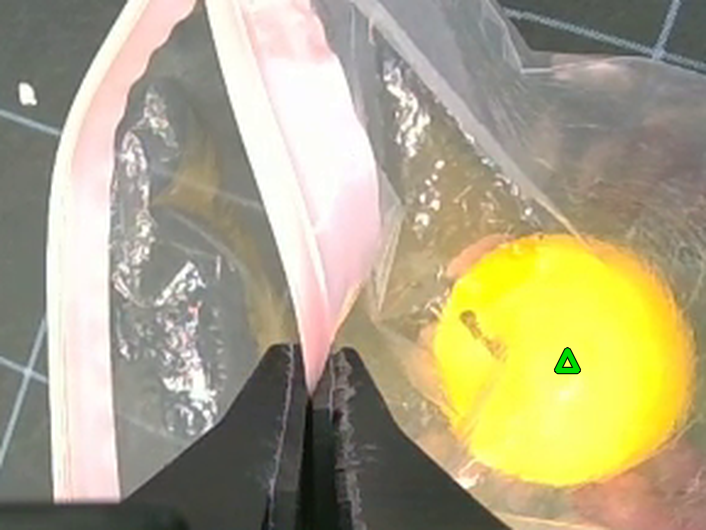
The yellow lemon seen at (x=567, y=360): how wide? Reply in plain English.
8.0 cm
